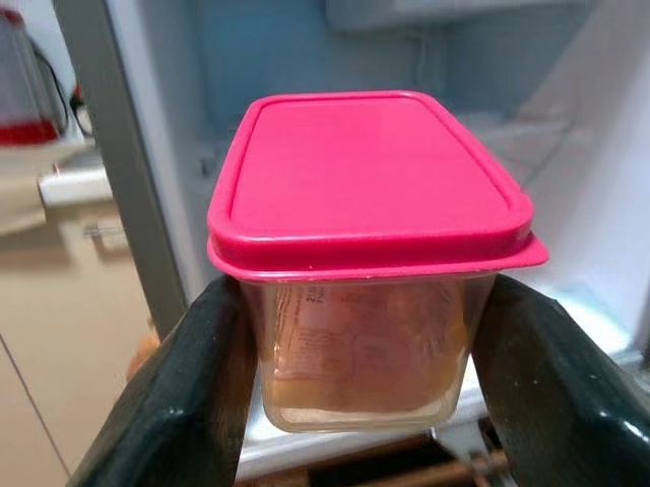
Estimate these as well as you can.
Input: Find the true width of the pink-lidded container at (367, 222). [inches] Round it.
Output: 2 in
